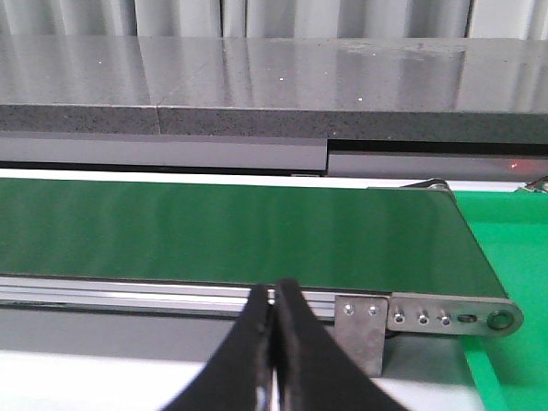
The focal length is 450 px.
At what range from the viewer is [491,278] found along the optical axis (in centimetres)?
30.4

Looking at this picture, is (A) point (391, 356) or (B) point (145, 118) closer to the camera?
(A) point (391, 356)

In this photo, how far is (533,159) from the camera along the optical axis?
1.907 ft

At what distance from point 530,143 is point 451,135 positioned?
0.093 m

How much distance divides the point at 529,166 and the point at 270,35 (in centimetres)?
76.1

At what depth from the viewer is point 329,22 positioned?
110.0 cm

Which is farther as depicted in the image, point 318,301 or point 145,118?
point 145,118

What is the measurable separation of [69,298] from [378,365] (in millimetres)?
216

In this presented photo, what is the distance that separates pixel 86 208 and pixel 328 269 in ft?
0.717

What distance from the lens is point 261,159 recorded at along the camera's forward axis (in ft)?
2.009

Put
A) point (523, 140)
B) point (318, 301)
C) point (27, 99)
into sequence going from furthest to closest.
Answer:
point (27, 99) → point (523, 140) → point (318, 301)

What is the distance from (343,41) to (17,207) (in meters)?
0.836

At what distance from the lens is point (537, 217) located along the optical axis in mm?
489

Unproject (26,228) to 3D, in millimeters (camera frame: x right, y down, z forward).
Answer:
(-198, 19, 364)

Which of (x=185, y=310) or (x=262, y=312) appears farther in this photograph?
(x=185, y=310)

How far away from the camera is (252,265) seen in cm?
31.9

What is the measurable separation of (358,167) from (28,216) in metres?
0.398

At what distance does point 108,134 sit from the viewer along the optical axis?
23.92 inches

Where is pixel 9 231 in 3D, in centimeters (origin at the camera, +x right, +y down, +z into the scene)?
(-20.9, 2.1, 36.0)

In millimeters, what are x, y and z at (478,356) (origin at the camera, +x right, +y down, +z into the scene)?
(129, 95, 294)

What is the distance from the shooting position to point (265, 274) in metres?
0.310

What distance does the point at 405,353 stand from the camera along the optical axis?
34.0 cm

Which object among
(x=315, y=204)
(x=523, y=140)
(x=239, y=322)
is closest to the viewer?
(x=239, y=322)
